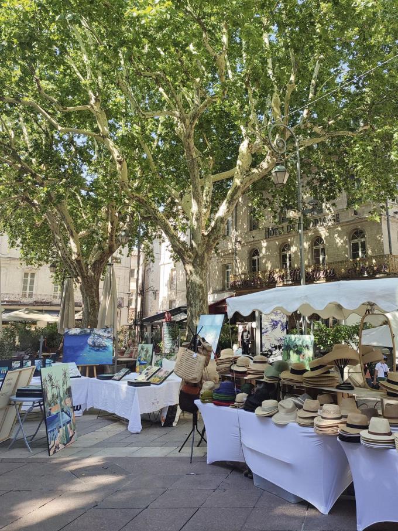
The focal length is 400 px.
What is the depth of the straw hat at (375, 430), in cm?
357.2
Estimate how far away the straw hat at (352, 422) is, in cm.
379.9
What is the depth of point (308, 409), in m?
4.36
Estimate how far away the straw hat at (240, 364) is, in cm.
652.7
